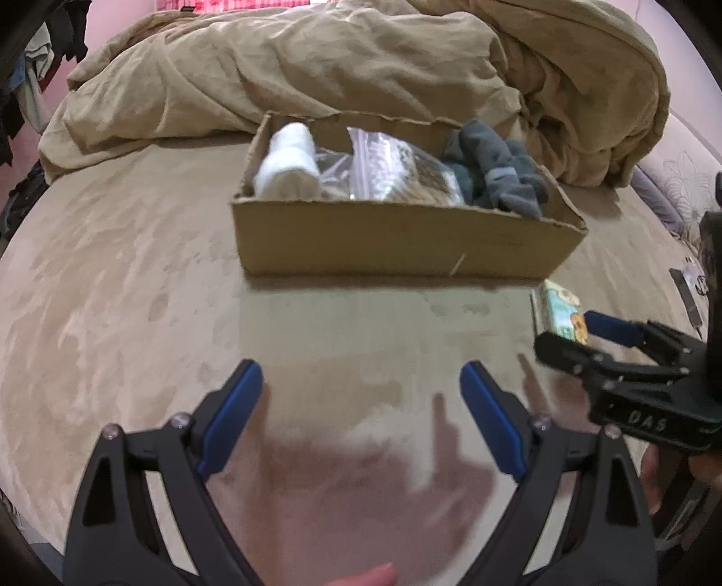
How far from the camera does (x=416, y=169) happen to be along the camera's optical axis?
0.171m

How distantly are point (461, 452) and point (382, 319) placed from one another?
9.3cm

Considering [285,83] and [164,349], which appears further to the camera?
[285,83]

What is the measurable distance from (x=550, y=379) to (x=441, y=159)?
20.6 cm

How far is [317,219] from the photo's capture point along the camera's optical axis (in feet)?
0.446

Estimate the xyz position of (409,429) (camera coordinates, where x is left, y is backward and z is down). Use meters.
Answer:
(-0.027, -0.132, 0.073)

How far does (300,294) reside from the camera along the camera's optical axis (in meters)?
0.172

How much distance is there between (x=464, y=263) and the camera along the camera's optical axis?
7.11 inches

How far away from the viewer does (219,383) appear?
5.20 inches

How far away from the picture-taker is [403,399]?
0.141 meters

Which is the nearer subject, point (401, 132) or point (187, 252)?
point (187, 252)

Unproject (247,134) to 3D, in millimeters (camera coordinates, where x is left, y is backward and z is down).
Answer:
(147, -302, -207)

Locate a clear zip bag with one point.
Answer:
(393, 167)

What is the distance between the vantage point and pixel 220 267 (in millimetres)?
177

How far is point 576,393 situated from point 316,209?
0.224 m

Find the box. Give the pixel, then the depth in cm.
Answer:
(397, 244), 15.9 cm

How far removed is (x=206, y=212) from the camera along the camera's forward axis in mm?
209

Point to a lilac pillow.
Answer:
[657,201]

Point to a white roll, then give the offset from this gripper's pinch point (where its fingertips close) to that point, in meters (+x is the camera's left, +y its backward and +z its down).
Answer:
[289,162], offset (0.035, 0.003, -0.100)

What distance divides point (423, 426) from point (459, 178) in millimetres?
194

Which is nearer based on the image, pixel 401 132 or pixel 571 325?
pixel 571 325
